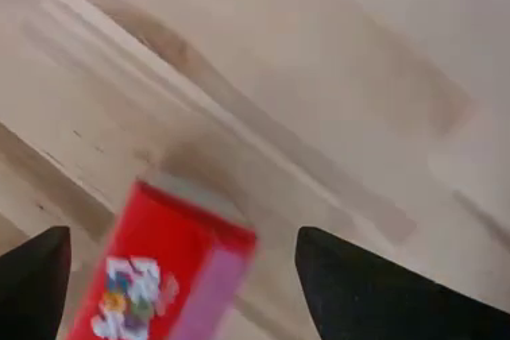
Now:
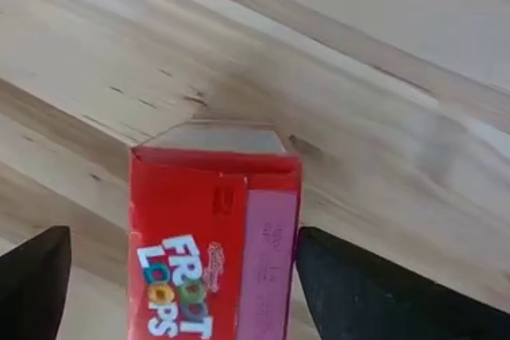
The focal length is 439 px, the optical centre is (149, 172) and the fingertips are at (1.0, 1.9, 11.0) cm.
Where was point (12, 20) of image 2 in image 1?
out of view
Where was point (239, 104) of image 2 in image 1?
[181, 169]
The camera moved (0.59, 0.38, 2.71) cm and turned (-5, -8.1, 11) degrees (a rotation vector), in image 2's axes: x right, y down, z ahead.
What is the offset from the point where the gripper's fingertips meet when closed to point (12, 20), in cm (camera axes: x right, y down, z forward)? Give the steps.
Same point in image 1: out of view, so can't triangulate
Depth by eye ≈ 24.0 cm
Right of the camera = (x - centre x) · depth / focal length = (12 - 149) · 24.0 / 439 = -7.5 cm
Down from the camera = (y - centre y) · depth / focal length = (20 - 172) · 24.0 / 439 = -8.3 cm
Offset = (right, down, depth) - fingertips = (-7.5, -8.3, 24.0) - (1.0, 1.9, 11.0) = (-8.5, -10.2, 13.0) cm
Would the fingertips close on that exact spot? no
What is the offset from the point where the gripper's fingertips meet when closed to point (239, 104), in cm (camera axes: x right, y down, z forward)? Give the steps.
Same point in image 1: (181, 169)
Lens distortion: small
Without the rotation = (181, 169) rotated by (5, 8.1, -11) degrees = (240, 118)
Parallax in y = 118 - 104 = 14 px
Pixels from centre = 118 - 172 = -54 px
Depth = (focal length · move down - pixels from centre · move ahead) / parallax = (439 · 0.38 - (-54) · 2.71) / 14 = (166.82 - (-146.34)) / 14 = 313.16 / 14 = 22.4 cm
Right of the camera = (x - centre x) · depth / focal length = (239 - 149) · 22.4 / 439 = 4.6 cm
Down from the camera = (y - centre y) · depth / focal length = (104 - 172) · 22.4 / 439 = -3.5 cm
Offset = (right, down, depth) - fingertips = (4.6, -3.5, 22.4) - (1.0, 1.9, 11.0) = (3.6, -5.4, 11.4) cm
Would the fingertips close on that exact spot? no
